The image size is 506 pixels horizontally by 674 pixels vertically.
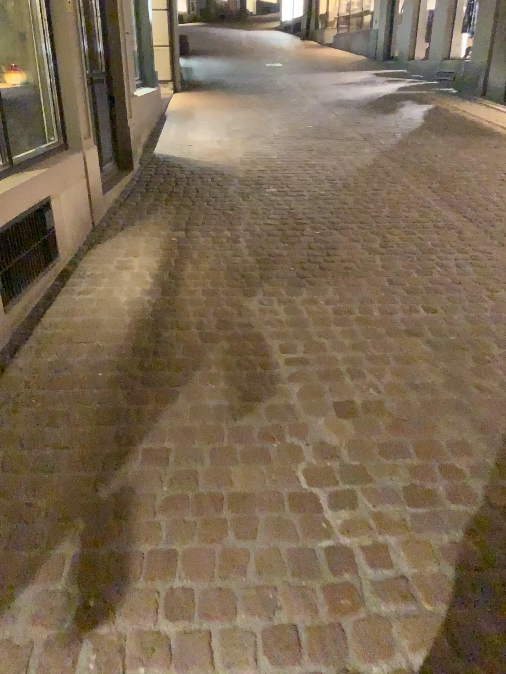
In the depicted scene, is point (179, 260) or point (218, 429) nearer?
point (218, 429)

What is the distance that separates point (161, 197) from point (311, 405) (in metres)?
2.65

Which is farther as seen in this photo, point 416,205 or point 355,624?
point 416,205

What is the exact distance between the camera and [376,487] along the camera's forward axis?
5.59ft

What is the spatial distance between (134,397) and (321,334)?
2.91ft

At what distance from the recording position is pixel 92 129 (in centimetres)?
402

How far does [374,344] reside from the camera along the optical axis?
2.42 m

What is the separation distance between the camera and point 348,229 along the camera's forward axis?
145 inches

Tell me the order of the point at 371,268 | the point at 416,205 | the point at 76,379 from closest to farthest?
1. the point at 76,379
2. the point at 371,268
3. the point at 416,205

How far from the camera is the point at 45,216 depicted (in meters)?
2.74

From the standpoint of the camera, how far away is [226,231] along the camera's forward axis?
3.59m

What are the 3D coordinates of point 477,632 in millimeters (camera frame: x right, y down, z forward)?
(525, 706, 1307)

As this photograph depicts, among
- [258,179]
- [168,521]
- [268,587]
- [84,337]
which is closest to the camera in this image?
[268,587]

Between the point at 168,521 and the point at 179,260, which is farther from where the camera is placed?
the point at 179,260

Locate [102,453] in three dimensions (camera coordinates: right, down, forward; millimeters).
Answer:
(-479, 396, 1798)

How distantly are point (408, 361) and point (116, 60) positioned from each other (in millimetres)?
3480

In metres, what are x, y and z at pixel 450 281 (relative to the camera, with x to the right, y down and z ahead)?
(1.07, -0.26, 3.01)

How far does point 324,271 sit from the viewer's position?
10.1ft

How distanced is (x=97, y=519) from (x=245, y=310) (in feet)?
4.37

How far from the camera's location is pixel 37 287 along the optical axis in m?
2.67

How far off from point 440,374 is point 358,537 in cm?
92

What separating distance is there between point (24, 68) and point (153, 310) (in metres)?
1.31

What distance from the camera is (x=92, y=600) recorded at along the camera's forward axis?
1.35m
